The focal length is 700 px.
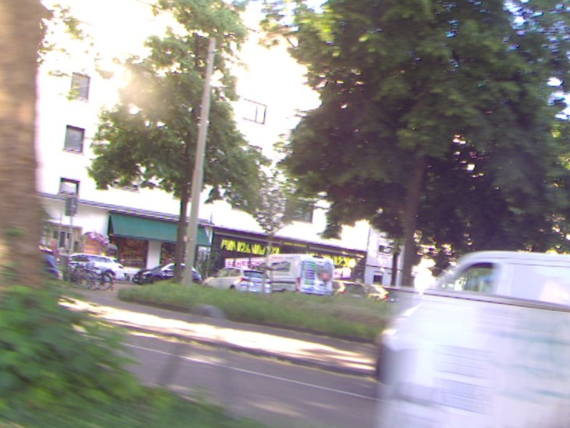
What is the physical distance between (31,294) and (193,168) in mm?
25921

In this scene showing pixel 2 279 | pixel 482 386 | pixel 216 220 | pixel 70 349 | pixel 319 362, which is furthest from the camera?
pixel 216 220

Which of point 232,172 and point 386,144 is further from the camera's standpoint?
point 232,172

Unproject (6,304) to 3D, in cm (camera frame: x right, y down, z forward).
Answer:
(-198, 66, 563)

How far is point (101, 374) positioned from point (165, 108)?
2573 cm

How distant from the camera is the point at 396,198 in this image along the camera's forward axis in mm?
20449

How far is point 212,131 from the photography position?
110 ft

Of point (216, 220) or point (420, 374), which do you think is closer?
point (420, 374)

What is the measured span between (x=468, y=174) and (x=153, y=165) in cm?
1511

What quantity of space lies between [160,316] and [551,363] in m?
17.5

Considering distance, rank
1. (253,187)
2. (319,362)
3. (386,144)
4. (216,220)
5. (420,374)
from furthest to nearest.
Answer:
(216,220) → (253,187) → (386,144) → (319,362) → (420,374)

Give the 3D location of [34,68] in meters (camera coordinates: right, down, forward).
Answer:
(-1.89, -1.05, 6.21)

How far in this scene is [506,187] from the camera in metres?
19.0

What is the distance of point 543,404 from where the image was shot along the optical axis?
9.01 ft

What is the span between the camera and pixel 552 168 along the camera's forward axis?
15.4 m

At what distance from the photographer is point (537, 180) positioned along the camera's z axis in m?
15.9

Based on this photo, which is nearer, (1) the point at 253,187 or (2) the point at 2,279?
(2) the point at 2,279

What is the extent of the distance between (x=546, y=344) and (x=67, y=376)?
12.5ft

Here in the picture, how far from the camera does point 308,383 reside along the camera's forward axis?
10565 mm

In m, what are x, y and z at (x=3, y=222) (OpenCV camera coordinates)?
(-2.05, 0.09, 5.85)

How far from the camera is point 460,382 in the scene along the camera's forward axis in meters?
2.42

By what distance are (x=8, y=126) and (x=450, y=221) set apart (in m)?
16.6

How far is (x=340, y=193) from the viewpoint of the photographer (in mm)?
19815
